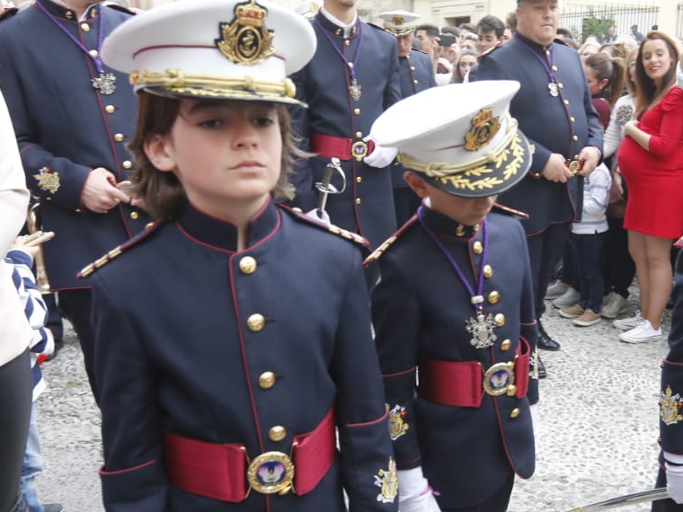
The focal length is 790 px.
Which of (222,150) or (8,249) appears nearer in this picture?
(222,150)

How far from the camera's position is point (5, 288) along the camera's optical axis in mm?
2358

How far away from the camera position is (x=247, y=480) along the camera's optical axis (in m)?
1.76

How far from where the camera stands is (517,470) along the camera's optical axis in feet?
7.64

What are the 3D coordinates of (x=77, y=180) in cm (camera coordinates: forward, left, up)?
(326, 97, 27)

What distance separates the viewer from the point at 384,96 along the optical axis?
4945 mm

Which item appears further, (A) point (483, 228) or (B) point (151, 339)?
(A) point (483, 228)

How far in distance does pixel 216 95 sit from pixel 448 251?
91 cm

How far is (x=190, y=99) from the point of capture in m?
1.65

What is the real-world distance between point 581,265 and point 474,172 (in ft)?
15.4

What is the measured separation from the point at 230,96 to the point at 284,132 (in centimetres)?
28

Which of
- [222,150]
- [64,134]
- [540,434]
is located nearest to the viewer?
[222,150]

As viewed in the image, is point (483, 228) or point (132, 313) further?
point (483, 228)

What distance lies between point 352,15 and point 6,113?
280 centimetres

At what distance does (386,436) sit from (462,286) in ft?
1.74

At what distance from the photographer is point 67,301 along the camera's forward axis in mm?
3563

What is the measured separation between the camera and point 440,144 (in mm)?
2108

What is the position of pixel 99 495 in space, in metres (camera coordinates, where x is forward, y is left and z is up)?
(4.04, 1.17, -1.18)

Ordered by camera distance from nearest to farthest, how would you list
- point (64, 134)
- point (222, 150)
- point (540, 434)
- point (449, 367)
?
1. point (222, 150)
2. point (449, 367)
3. point (64, 134)
4. point (540, 434)

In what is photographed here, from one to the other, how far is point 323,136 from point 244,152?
3118 millimetres

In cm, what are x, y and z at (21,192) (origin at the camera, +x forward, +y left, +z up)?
(234, 84, 16)

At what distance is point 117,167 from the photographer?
3.42m

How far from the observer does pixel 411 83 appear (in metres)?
5.75
